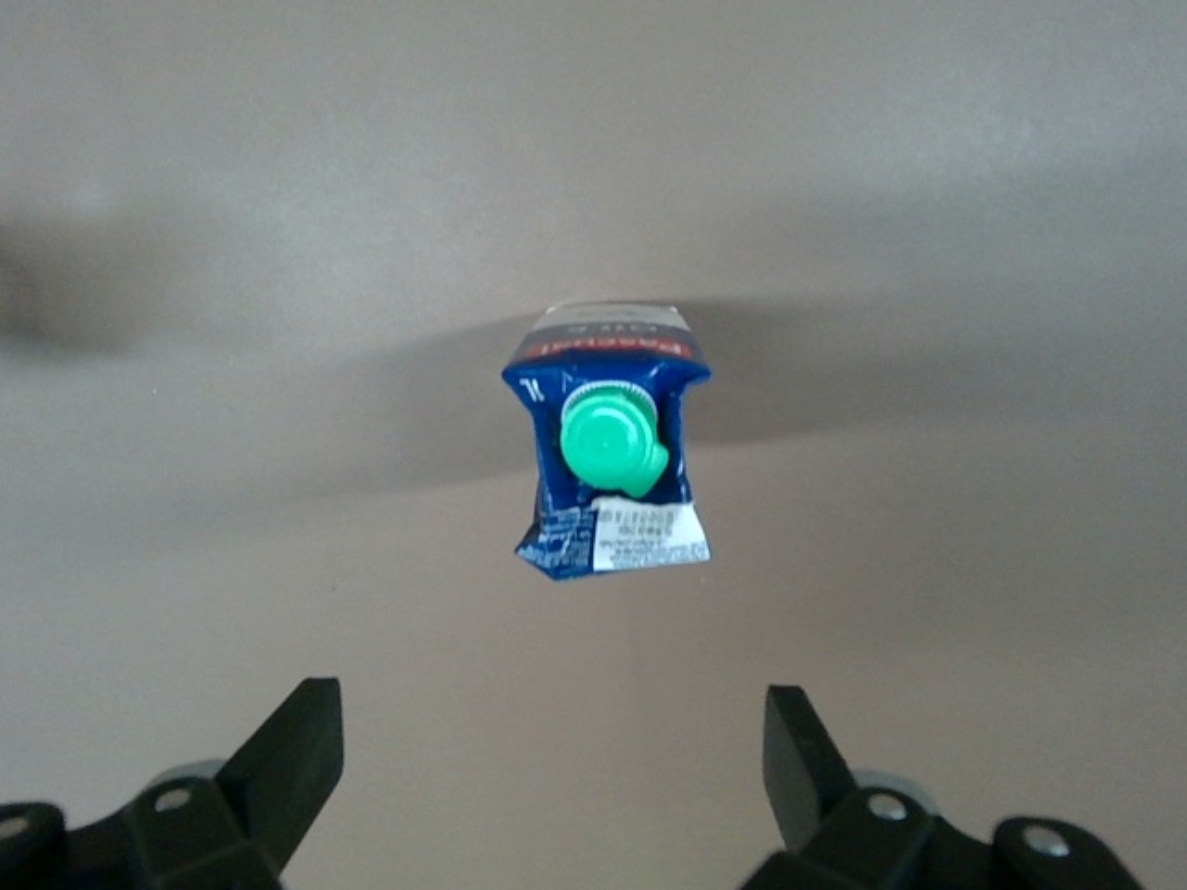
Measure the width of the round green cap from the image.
3.0cm
